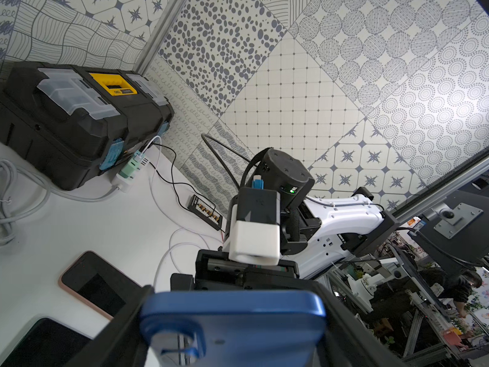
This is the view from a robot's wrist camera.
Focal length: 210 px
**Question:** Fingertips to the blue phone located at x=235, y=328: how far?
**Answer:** About 1.9 centimeters.

